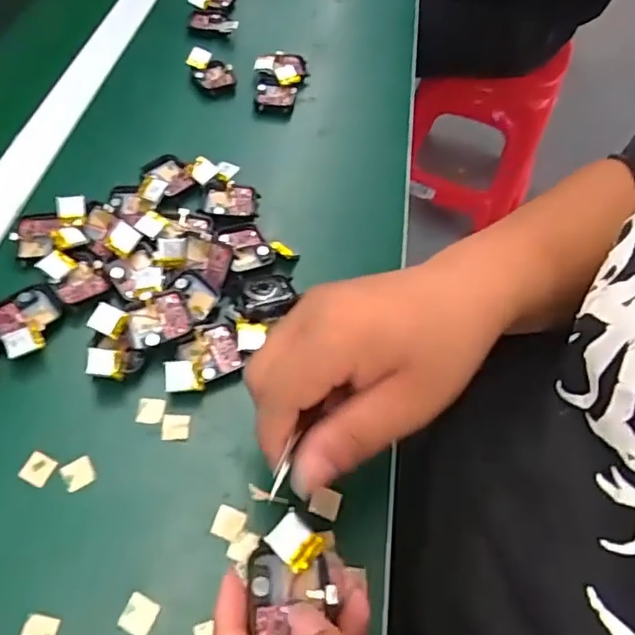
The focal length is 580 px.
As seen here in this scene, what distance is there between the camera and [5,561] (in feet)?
0.991

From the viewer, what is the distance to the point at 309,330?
27.0 centimetres

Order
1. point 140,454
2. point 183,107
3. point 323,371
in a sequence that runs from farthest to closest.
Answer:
point 183,107 → point 140,454 → point 323,371

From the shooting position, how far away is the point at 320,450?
10.58 inches

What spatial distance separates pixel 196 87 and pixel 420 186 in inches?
35.91

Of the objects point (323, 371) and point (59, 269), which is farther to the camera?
point (59, 269)

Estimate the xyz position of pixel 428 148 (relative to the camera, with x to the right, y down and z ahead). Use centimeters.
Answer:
(29.9, -46.8, 157.5)

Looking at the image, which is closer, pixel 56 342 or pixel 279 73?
pixel 56 342

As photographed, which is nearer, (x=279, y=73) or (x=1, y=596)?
(x=1, y=596)

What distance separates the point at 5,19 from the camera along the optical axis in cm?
143.7

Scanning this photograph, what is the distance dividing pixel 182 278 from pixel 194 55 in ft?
0.863

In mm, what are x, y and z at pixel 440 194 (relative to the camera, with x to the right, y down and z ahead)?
(281, -295, 1368)

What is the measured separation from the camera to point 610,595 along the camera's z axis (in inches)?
10.68

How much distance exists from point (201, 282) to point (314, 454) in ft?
0.571

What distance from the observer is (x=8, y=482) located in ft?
1.049

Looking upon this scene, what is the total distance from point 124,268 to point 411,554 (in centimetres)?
24.6

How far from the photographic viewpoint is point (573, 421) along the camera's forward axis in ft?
1.036

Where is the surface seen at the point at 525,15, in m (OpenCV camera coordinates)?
(0.362, -0.533, 0.994)

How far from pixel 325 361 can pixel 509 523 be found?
0.128m

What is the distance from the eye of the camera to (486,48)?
1048mm

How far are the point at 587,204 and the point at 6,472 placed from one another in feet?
1.244

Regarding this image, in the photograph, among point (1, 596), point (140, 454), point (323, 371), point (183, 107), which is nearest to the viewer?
point (323, 371)

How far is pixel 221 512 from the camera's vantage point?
33.4cm
